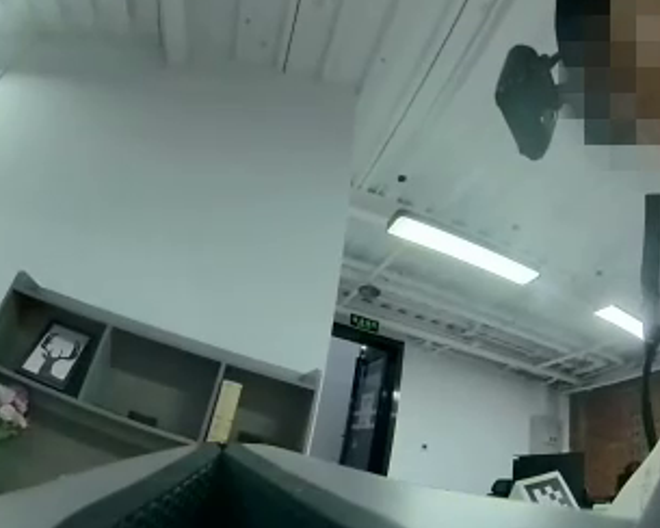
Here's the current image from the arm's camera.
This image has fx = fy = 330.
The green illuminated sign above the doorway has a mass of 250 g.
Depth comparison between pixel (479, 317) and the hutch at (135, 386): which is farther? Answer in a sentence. Measured from the camera, the farther of pixel (479, 317) and the hutch at (135, 386) is pixel (479, 317).
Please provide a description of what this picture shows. The picture shows a tilted, upward view of an indoor room with a grey shelving unit against a pale wall, lit ceiling fixtures, a dark-framed doorway and a partially visible, pixelated area at the upper right.
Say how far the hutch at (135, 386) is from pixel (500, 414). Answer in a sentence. As the crow flies, the hutch at (135, 386) to pixel (500, 414) is 4.76m.
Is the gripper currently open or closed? The state of the gripper cannot be determined from this image.
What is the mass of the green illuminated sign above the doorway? The mass of the sign is 250 g.
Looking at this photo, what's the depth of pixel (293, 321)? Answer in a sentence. From where the picture was taken, pixel (293, 321) is about 1.03m away.
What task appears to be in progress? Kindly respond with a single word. Unclear
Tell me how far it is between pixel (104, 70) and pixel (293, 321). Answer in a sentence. The Euclidean distance from pixel (104, 70) to pixel (293, 321) measures 1.63m.
